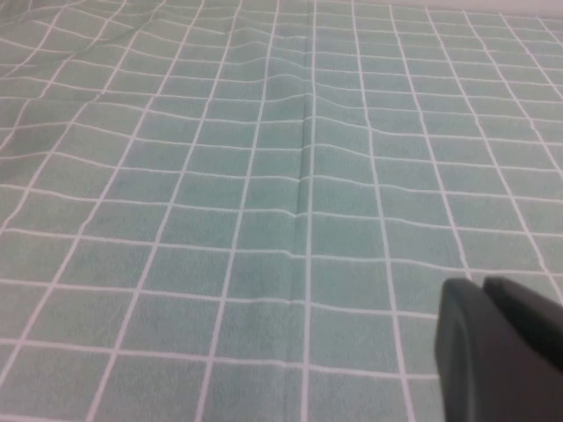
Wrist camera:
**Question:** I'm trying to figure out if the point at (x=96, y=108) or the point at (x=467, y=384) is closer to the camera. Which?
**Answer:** the point at (x=467, y=384)

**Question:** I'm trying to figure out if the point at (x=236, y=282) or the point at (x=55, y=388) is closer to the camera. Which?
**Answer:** the point at (x=55, y=388)

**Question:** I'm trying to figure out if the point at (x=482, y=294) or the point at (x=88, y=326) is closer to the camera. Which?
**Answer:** the point at (x=482, y=294)

